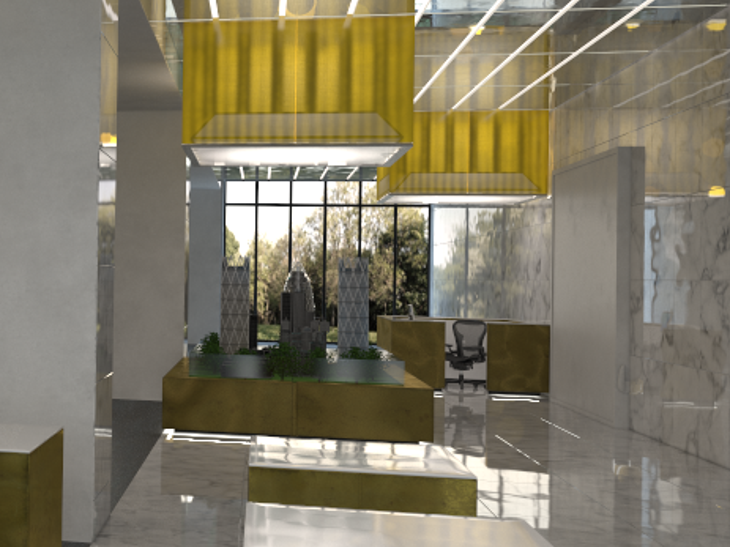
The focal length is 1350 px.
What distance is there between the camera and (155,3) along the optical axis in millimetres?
17295

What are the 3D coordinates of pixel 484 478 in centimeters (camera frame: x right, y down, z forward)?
(129, 240, 1729)

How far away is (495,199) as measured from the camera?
106 ft

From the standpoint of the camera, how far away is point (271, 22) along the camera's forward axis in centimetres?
1942

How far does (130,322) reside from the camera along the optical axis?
2510 centimetres

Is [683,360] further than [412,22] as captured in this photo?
Yes

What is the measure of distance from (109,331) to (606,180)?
47.2 ft

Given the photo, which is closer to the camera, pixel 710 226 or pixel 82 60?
pixel 82 60

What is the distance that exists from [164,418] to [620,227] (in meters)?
8.70

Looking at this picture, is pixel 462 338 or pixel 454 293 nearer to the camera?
pixel 462 338

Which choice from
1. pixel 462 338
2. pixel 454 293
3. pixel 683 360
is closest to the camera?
pixel 683 360

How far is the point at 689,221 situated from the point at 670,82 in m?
2.29

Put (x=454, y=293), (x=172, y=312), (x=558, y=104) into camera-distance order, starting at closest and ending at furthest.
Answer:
(x=172, y=312) → (x=558, y=104) → (x=454, y=293)

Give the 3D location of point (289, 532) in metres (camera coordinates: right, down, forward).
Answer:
(-0.33, 1.15, 6.25)

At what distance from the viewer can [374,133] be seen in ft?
64.0

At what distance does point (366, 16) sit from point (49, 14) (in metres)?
8.55

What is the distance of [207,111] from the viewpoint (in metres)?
19.3

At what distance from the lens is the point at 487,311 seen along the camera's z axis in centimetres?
3853

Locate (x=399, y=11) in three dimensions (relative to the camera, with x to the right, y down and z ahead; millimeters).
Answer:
(434, -3501, 19226)

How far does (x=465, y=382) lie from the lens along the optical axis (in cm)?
3194

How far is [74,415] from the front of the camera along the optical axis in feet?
37.4

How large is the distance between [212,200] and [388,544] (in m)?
41.9

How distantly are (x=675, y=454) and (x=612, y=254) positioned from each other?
4.71m
